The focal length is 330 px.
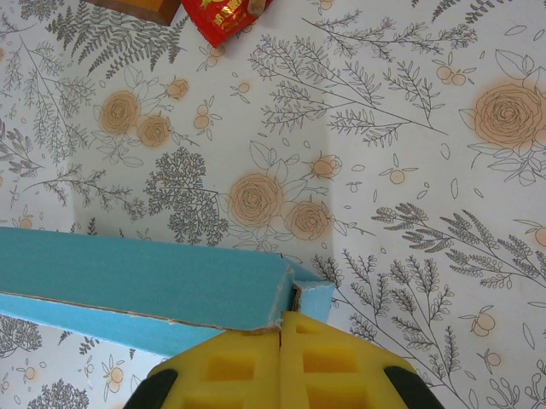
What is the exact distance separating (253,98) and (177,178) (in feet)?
0.279

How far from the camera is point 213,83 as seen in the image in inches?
10.43

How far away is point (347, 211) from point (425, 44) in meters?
0.128

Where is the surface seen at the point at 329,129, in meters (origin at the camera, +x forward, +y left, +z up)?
(0.235, -0.038, 0.053)

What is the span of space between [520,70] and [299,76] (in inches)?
5.67

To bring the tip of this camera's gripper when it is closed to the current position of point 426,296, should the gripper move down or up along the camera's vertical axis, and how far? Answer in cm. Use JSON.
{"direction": "down", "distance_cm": 2.0}

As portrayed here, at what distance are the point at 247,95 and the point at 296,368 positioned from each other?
225 millimetres

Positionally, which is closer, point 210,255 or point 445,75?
point 210,255

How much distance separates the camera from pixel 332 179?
0.749 ft

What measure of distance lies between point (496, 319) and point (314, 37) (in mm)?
224

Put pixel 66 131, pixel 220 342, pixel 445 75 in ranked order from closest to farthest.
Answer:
pixel 220 342 → pixel 445 75 → pixel 66 131

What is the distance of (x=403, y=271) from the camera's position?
20.8cm

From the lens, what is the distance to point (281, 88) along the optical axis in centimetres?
24.9

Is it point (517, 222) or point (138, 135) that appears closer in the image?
point (517, 222)

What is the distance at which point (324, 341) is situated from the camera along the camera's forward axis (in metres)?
0.073

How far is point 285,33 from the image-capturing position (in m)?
0.256

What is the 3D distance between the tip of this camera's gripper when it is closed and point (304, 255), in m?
0.133

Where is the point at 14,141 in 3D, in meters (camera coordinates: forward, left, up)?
(0.310, 0.246, 0.060)

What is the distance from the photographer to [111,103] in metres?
0.288

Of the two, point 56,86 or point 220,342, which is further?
point 56,86

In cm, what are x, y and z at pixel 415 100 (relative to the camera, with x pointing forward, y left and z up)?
(22.3, -9.4, 7.0)

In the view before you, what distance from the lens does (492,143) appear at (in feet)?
0.677

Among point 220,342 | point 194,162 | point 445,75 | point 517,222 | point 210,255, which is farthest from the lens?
point 194,162

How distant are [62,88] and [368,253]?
12.07 inches

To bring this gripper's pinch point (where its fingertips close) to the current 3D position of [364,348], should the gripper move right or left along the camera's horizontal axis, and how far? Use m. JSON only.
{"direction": "right", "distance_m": 0.018}

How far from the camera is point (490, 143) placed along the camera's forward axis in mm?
207

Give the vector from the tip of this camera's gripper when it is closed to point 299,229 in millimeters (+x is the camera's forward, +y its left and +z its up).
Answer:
(135, -15, 18)
